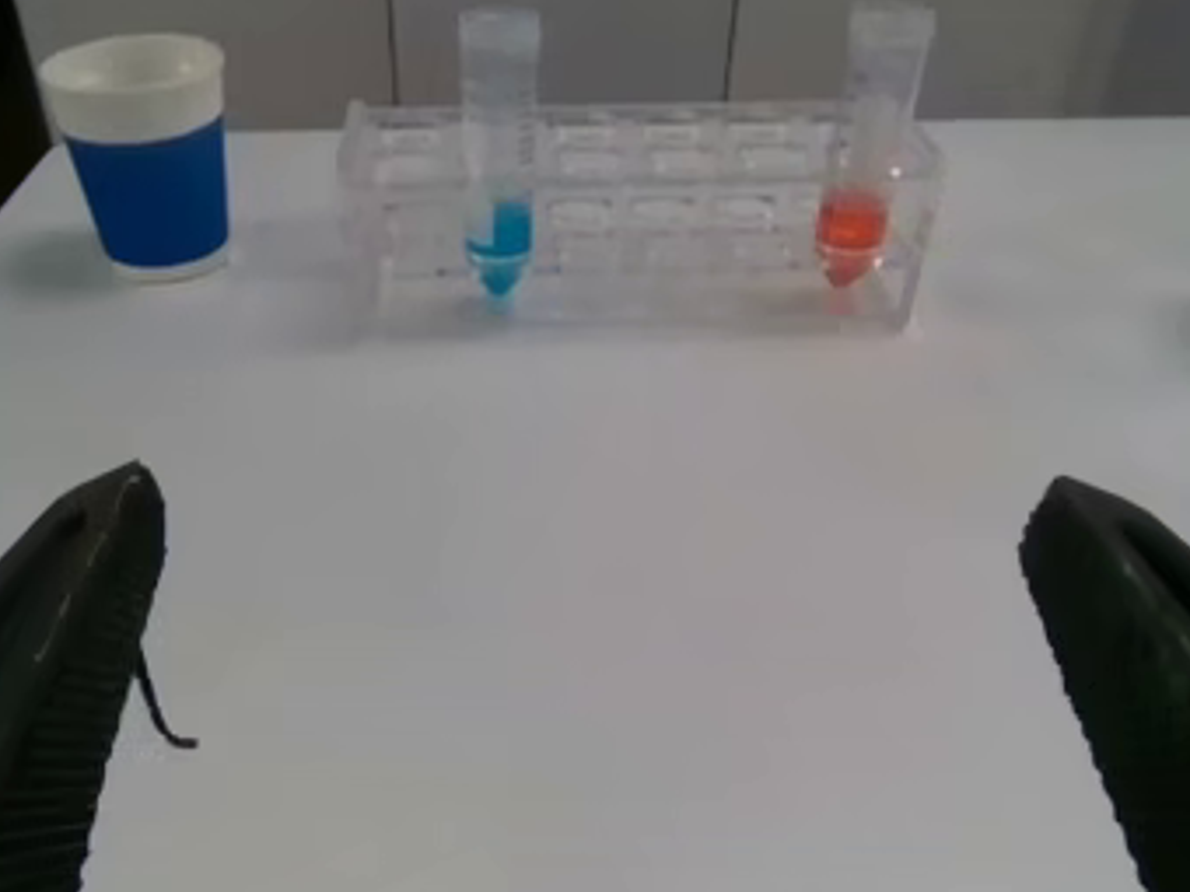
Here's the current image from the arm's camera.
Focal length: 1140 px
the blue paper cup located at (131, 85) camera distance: 506 millimetres
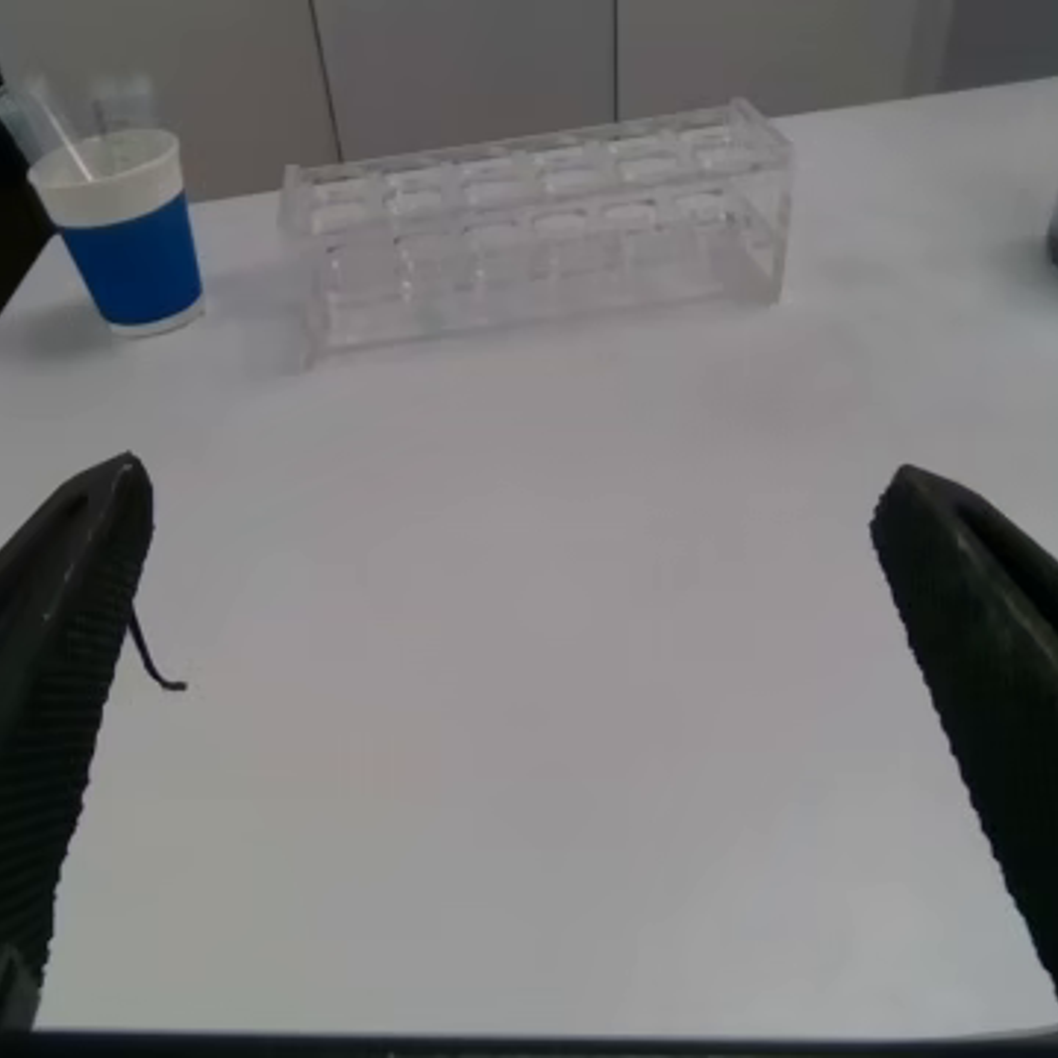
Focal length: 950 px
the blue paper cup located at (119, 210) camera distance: 476 millimetres
